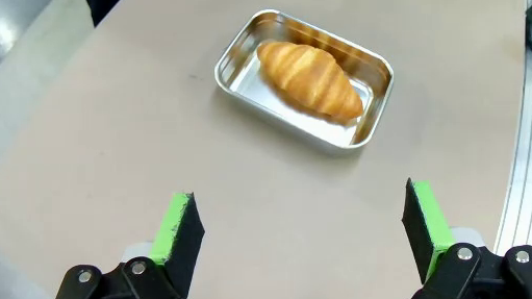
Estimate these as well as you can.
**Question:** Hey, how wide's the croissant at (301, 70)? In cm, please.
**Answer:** Close to 7.1cm.

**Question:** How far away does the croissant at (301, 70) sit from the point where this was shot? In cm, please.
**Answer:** 43.6cm.

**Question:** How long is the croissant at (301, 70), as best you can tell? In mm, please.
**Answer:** 137mm or so.

